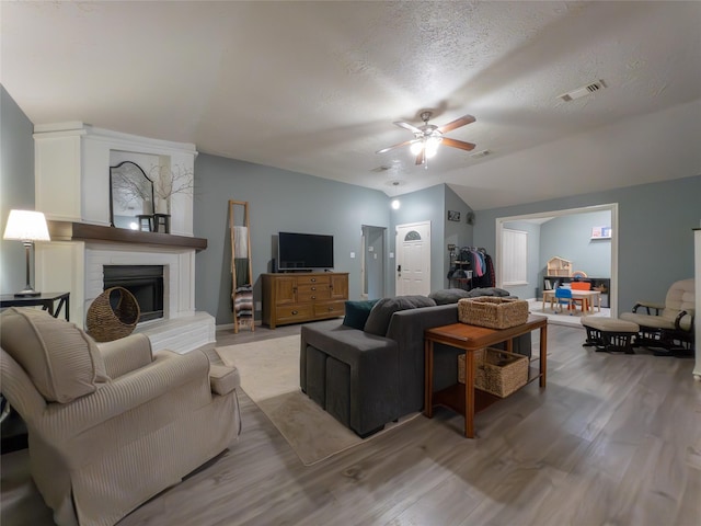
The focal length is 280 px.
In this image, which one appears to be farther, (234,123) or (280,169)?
(280,169)

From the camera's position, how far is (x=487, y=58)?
230 centimetres

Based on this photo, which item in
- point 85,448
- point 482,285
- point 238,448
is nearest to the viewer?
point 85,448

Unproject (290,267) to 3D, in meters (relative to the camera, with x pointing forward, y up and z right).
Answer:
(5.08, -0.09, -1.06)

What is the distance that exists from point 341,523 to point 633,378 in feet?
10.4

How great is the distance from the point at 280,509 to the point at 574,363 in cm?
337

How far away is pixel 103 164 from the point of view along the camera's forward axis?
11.1 feet

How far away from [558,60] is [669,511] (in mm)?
2987

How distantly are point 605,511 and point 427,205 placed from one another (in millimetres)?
5397

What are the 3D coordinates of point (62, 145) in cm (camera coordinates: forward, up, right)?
(316, 130, -318)

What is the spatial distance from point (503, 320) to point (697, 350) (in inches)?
95.4

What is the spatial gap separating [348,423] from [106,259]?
11.0 feet

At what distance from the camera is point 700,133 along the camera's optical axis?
11.0ft

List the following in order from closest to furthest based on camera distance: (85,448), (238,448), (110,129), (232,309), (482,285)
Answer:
1. (85,448)
2. (238,448)
3. (110,129)
4. (232,309)
5. (482,285)

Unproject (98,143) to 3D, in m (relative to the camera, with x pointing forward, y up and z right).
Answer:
(3.35, 1.41, -2.97)

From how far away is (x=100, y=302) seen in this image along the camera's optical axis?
9.31ft

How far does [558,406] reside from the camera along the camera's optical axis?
2217mm

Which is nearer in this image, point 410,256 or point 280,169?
point 280,169

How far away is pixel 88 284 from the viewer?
10.3 ft

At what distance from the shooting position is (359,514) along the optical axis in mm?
1270

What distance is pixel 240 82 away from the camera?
260 centimetres

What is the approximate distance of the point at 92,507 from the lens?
114cm

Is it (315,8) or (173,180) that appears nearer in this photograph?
(315,8)
